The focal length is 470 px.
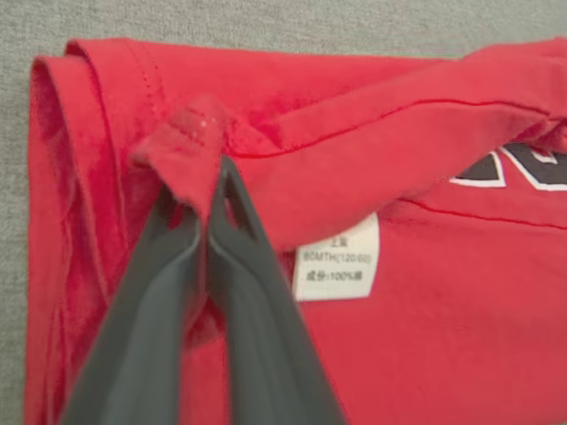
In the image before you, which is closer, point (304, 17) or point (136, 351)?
point (136, 351)

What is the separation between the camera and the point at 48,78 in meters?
0.112

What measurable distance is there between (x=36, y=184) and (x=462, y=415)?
0.140 m

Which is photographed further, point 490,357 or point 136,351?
point 490,357

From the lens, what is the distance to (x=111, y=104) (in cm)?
10.6

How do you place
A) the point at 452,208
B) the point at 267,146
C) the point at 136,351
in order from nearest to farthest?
the point at 136,351
the point at 267,146
the point at 452,208

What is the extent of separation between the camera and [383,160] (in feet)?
0.453

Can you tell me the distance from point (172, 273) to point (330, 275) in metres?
0.071

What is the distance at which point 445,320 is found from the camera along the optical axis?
0.160 metres

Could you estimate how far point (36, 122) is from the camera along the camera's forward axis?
0.110m

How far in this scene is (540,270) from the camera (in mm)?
189

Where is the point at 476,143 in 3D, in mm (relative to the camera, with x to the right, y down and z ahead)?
(61, -23, 161)

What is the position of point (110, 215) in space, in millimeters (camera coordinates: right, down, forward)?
(-39, 1, 101)

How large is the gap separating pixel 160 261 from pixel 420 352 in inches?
4.08

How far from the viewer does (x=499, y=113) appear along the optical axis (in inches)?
6.33

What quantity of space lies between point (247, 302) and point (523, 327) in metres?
0.136

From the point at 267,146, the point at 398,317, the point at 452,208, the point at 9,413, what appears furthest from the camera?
the point at 452,208

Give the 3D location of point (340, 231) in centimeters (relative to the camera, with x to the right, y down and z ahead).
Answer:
(1.5, 0.5, 13.4)

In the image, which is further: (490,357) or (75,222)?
(490,357)

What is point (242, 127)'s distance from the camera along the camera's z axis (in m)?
0.124

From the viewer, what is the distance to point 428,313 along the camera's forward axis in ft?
0.517

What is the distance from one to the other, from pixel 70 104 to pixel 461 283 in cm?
13.3

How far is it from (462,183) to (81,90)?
14.1cm
